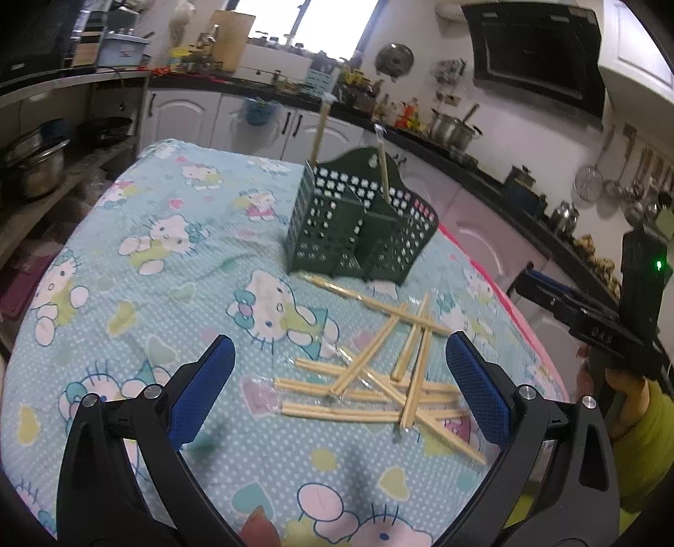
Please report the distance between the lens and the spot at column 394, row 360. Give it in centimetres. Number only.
25.6
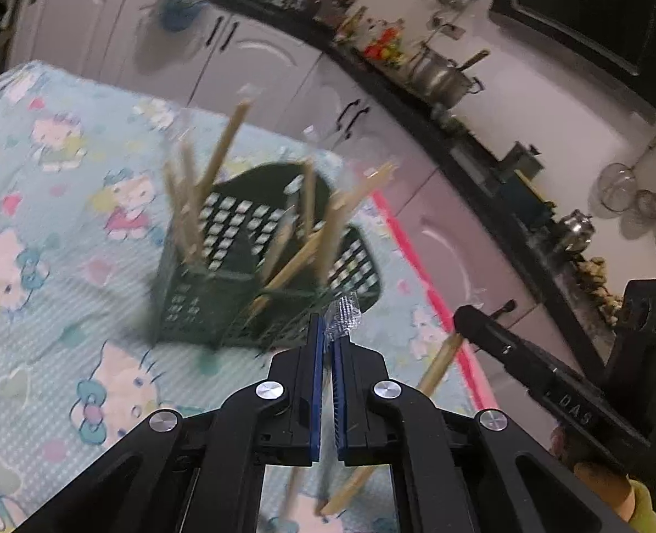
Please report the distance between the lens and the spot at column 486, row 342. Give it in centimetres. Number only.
18.2
